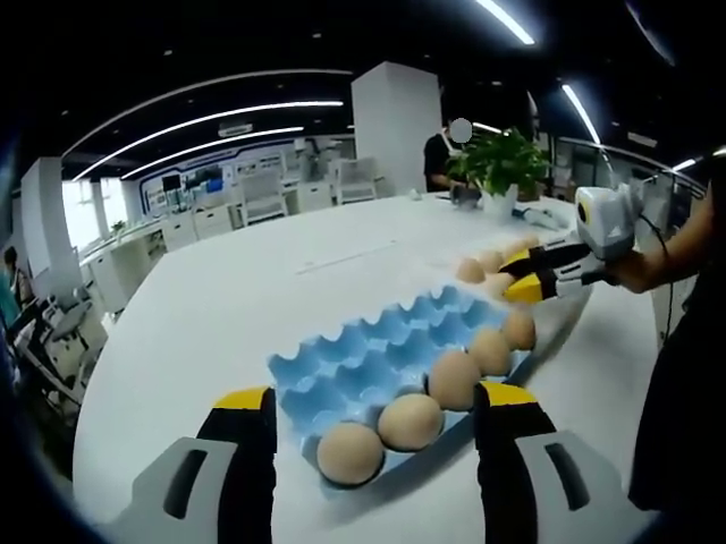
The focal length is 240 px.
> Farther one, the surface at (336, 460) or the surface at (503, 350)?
I'd go with the surface at (503, 350).
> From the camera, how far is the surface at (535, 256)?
It's 25.7 cm away.
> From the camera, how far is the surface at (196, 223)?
Looks like 193.0 cm.
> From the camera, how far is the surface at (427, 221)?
Roughly 74.2 cm from the viewpoint.
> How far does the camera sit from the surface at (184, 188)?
Roughly 395.9 cm from the viewpoint.
